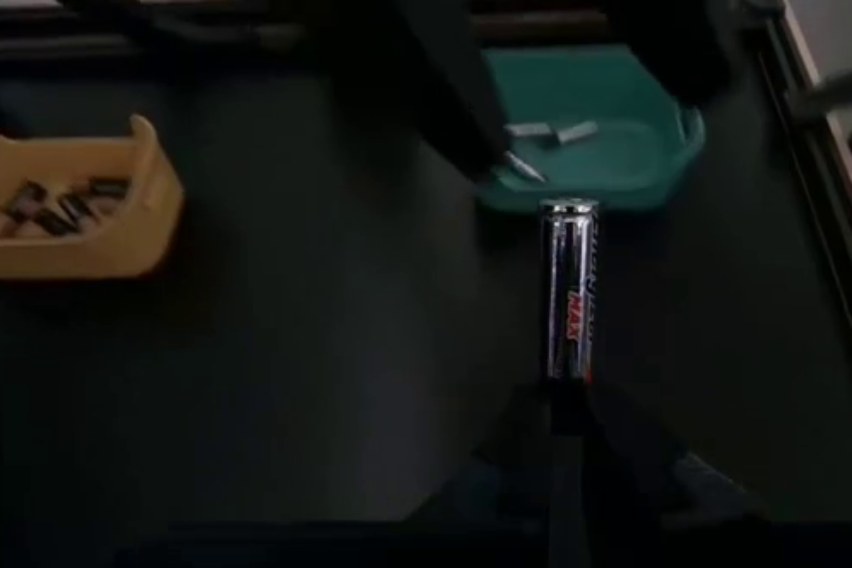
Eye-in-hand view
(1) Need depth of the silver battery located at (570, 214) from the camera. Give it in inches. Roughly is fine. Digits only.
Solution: 4
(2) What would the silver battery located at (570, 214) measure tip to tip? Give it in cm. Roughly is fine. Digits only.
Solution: 3
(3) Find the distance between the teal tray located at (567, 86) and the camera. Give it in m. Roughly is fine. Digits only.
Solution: 0.40
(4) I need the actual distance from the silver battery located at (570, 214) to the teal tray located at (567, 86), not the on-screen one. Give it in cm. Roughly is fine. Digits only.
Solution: 34
